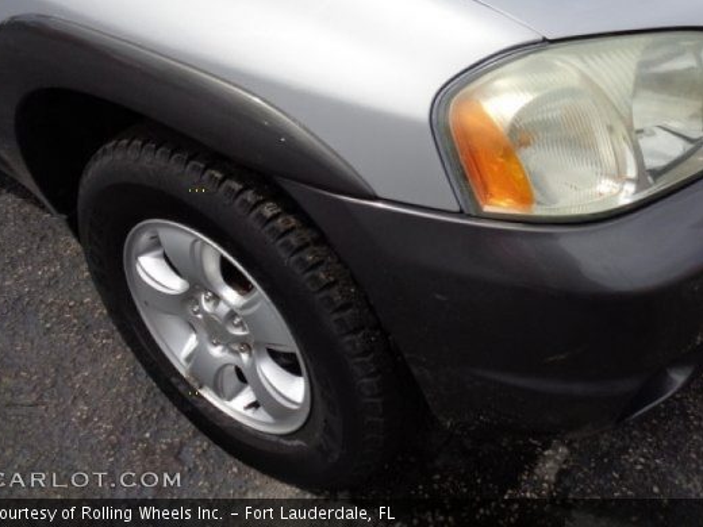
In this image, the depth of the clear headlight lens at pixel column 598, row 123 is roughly 6.2 feet.
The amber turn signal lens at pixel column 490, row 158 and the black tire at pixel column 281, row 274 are 1.2 feet apart.
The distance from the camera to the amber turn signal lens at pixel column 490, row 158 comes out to 6.1 feet.
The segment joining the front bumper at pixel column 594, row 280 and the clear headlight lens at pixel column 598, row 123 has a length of 0.7 feet.
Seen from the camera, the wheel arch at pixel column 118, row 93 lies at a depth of 6.7 feet.
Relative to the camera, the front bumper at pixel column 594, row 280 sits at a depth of 6.0 feet.
